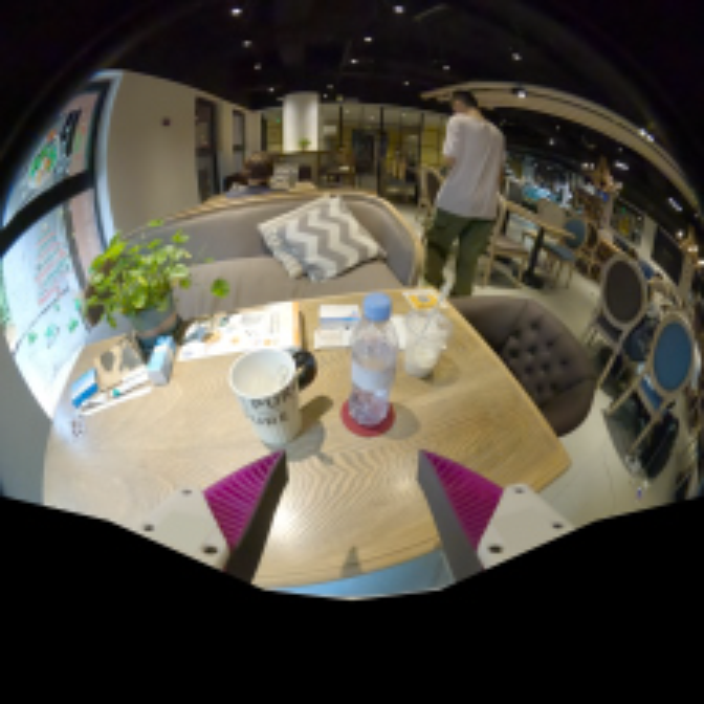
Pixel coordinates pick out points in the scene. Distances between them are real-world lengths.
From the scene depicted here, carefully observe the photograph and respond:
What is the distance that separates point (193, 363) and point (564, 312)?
3111mm

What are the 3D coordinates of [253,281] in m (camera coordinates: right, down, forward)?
(-0.484, -0.333, 1.231)

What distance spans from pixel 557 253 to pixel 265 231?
295.4cm

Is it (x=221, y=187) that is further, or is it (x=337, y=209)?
(x=221, y=187)

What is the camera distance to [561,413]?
0.577 meters

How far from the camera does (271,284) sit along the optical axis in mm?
1221

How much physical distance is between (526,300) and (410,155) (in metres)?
5.764

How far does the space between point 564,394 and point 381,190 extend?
19.462 feet

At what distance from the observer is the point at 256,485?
10.5cm

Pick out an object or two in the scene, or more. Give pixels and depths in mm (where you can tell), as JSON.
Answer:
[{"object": "round wooden table", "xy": [473, 425], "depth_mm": 437}, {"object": "clear plastic water bottle", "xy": [372, 366]}, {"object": "patterned paper cup", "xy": [271, 397], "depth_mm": 316}]

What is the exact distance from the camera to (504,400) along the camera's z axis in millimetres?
477

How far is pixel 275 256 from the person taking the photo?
4.402 feet

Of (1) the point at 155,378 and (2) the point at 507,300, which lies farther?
(2) the point at 507,300

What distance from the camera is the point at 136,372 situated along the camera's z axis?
0.481 metres

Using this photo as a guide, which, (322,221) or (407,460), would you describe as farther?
(322,221)

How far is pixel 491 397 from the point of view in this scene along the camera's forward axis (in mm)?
484

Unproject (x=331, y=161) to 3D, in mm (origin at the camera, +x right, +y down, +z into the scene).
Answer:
(-465, -3952, 4746)

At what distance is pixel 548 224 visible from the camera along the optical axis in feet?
6.733
